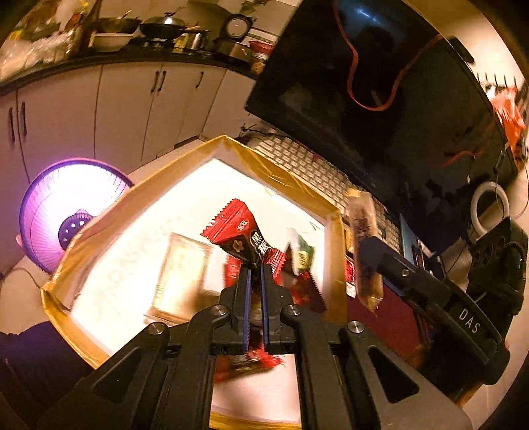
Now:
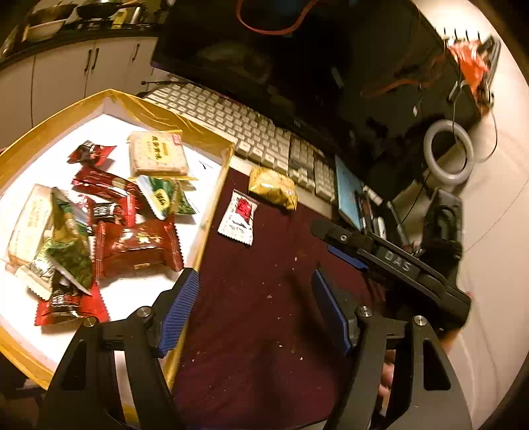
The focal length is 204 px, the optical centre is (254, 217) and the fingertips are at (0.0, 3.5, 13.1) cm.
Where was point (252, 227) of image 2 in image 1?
[354, 283]
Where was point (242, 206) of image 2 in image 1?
[347, 267]
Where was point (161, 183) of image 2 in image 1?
[306, 249]
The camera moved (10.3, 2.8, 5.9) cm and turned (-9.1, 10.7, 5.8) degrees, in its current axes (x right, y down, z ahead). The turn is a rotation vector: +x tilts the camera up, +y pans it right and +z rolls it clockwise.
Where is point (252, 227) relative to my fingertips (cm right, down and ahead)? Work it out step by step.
In image 1: (354, 283)
Lens distortion: too large to triangulate
Estimated depth ≈ 24.9 cm
Right of the camera = (x - centre x) · depth / focal length = (252 - 254) · 24.9 / 204 = -0.2 cm
Down from the camera = (y - centre y) · depth / focal length = (227 - 217) · 24.9 / 204 = 1.2 cm
From the fingertips = (right, down, depth) - fingertips = (-0.2, 1.2, 24.9) - (0.0, 3.5, 13.1) = (-0.2, -2.3, 11.8) cm
Between the fingers? no
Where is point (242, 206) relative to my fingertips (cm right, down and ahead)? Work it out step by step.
In image 1: (347, 267)
Lens distortion: too large to triangulate
Estimated depth ≈ 24.7 cm
Right of the camera = (x - centre x) · depth / focal length = (242 - 254) · 24.7 / 204 = -1.5 cm
Down from the camera = (y - centre y) · depth / focal length = (206 - 217) · 24.7 / 204 = -1.3 cm
From the fingertips = (right, down, depth) - fingertips = (-1.5, -1.3, 24.7) - (0.0, 3.5, 13.1) = (-1.5, -4.8, 11.6) cm
Between the fingers? no
